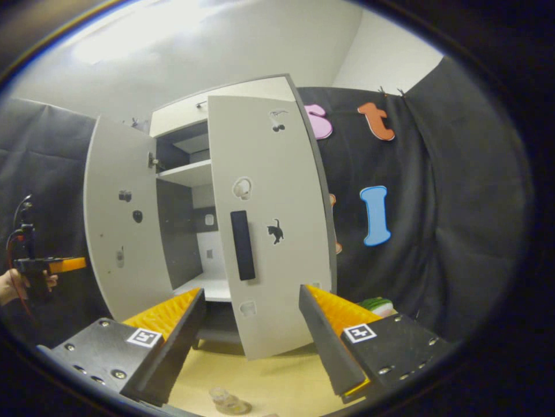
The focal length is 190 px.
[INFO] the cabinet at pixel (x=219, y=110) depth: 34.8 centimeters
[INFO] dark handle visible: yes
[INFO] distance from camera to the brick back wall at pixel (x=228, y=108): no brick back wall in this image
